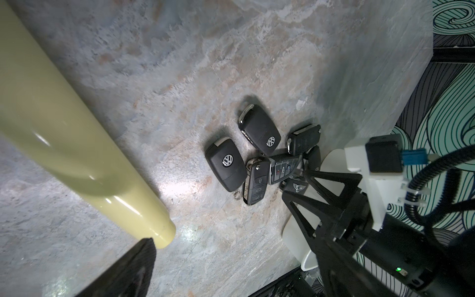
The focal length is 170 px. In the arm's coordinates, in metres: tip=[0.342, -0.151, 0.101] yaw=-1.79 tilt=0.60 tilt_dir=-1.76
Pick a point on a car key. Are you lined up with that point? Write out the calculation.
Car key: at (258, 128)
Going straight down, the gripper lands at: (181, 170)
Error right in the image ≈ 0.084 m
Error up in the image ≈ 0.029 m
Image right, in the arm's axes = (cos(yaw), sin(yaw)) = (cos(-1.79), sin(-1.79)) = (-0.217, -0.976)
Image up, in the arm's axes = (-sin(yaw), cos(yaw)) = (0.976, -0.217)
Move = error right × image right + error up × image up = 0.084 × (-0.217, -0.976) + 0.029 × (0.976, -0.217) = (0.010, -0.088) m
Goal = tip + move = (0.342, -0.151) + (0.010, -0.088) = (0.352, -0.239) m
Distance to move = √(0.010² + (-0.088)²) = 0.089 m
Lined up (within 0.02 m)? 0.089 ≥ 0.02, so no
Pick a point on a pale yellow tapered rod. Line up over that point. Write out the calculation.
Pale yellow tapered rod: at (48, 123)
Going straight down, the gripper lands at: (181, 170)
Error right in the image ≈ -0.065 m
Error up in the image ≈ 0.065 m
Image right, in the arm's axes = (cos(yaw), sin(yaw)) = (cos(-1.79), sin(-1.79)) = (-0.217, -0.976)
Image up, in the arm's axes = (-sin(yaw), cos(yaw)) = (0.976, -0.217)
Move = error right × image right + error up × image up = -0.065 × (-0.217, -0.976) + 0.065 × (0.976, -0.217) = (0.078, 0.049) m
Goal = tip + move = (0.342, -0.151) + (0.078, 0.049) = (0.420, -0.102) m
Distance to move = √(0.078² + 0.049²) = 0.092 m
Lined up before the move (within 0.02 m)? 0.092 ≥ 0.02, so no
